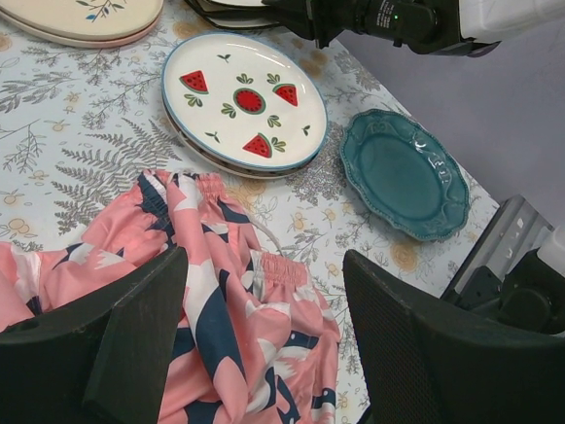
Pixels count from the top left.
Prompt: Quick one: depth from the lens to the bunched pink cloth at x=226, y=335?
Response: ~9.1 inches.

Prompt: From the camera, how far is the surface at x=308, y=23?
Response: ~19.5 inches.

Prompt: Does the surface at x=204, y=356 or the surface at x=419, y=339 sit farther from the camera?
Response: The surface at x=204, y=356.

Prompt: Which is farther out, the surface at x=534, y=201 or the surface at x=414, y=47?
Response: The surface at x=534, y=201.

